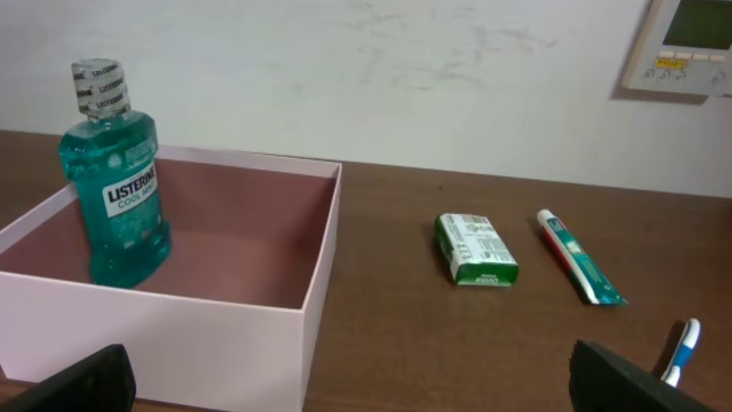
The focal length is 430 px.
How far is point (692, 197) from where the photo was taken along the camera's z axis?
2.149 ft

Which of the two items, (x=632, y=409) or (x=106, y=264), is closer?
(x=632, y=409)

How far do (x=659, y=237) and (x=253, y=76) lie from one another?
544 millimetres

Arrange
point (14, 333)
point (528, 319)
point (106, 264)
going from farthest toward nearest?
point (528, 319) → point (106, 264) → point (14, 333)

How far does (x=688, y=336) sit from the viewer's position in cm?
35.9

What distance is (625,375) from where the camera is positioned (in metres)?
0.08

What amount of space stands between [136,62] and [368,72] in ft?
1.02

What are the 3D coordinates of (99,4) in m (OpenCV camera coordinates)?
(-0.337, -0.255, 0.527)

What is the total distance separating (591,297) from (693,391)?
0.315ft

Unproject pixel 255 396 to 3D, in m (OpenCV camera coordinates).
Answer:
(-0.065, 0.111, 0.248)

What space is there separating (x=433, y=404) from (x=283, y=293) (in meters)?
0.15

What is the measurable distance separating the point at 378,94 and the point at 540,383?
40.3 centimetres

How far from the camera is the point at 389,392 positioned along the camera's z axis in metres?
0.29

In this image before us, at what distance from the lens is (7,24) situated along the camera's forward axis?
0.54 m

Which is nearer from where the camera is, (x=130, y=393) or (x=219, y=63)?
(x=130, y=393)

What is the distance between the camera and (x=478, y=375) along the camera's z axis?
0.31 m

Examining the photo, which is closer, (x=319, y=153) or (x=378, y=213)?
(x=378, y=213)

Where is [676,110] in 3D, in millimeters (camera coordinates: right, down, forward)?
(413, -127, 599)

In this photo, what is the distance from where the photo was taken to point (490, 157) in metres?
0.63

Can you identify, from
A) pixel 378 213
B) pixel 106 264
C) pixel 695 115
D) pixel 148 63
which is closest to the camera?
pixel 106 264

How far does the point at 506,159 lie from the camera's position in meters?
0.64

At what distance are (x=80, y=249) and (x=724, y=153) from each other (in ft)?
2.59

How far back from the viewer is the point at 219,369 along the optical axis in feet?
0.78
